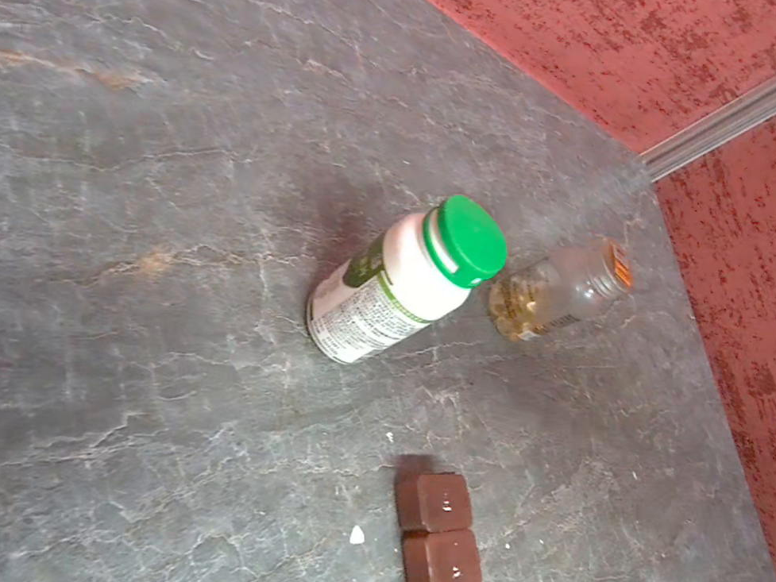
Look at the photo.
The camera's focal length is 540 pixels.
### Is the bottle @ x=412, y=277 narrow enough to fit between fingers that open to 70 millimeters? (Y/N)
Y

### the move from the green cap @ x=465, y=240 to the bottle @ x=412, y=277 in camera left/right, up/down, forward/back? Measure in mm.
left 22 / down 15 / forward 11

